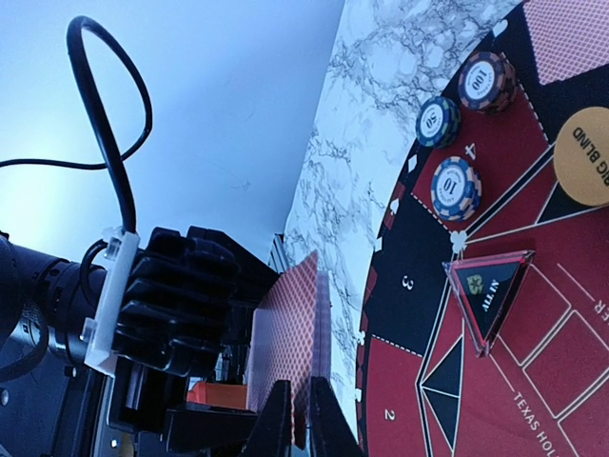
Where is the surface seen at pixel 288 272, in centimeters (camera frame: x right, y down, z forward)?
(-0.3, 2.1, 14.4)

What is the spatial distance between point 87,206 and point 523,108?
71.4cm

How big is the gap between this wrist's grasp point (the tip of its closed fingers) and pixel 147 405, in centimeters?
8.0

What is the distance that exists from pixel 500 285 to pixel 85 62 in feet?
0.685

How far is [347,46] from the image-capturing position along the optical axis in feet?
1.405

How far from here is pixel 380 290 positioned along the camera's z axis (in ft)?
0.959

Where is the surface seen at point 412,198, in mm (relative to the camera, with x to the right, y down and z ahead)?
(96, -23, 262)

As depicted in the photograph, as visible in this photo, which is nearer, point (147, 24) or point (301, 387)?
point (301, 387)

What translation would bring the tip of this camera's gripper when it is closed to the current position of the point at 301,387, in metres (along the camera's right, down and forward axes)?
(0.000, 0.001, 0.004)

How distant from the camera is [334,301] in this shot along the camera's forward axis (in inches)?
15.15

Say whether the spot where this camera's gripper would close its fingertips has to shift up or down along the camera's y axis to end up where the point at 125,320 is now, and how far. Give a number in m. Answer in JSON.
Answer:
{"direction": "up", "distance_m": 0.029}

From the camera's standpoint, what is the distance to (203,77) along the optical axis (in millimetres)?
510

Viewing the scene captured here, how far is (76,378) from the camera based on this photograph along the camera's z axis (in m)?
4.044

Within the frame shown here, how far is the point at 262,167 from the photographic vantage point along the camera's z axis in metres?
0.626

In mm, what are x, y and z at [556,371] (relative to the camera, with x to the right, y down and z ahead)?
(130, 73, 117)

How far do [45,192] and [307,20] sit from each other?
0.617 metres

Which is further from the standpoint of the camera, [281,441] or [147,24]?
[147,24]

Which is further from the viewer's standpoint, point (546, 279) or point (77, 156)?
point (77, 156)

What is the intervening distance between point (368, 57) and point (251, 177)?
344 mm

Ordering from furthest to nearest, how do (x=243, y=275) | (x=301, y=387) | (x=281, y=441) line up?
1. (x=243, y=275)
2. (x=301, y=387)
3. (x=281, y=441)

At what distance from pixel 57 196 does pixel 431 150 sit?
683 mm

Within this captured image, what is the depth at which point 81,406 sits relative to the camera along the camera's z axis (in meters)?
3.745

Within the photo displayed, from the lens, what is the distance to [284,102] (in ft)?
1.843

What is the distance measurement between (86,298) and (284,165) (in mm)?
529

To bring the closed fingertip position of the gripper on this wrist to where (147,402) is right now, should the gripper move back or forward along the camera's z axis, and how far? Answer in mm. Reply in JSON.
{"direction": "forward", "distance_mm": 30}

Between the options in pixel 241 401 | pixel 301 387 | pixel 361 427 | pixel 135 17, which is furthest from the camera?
pixel 241 401

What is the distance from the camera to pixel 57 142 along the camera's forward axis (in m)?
0.509
